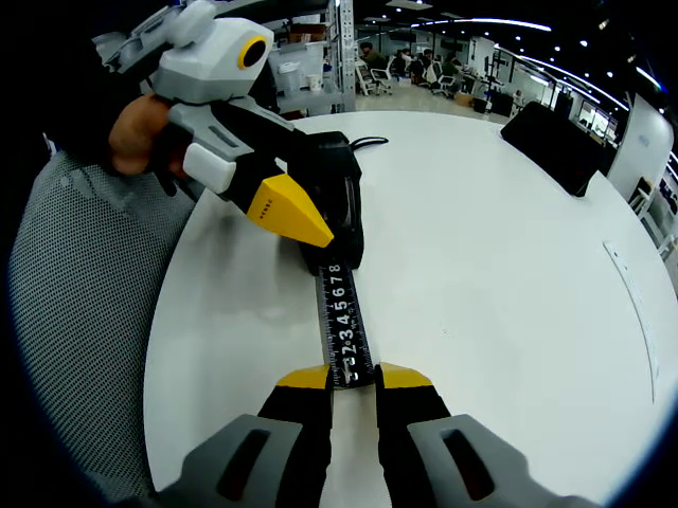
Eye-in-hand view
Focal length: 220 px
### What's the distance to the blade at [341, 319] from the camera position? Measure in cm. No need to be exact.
13

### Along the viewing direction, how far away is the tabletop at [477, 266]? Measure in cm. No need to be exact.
17

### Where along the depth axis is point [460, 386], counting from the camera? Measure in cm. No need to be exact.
11

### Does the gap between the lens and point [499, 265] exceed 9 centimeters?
Yes

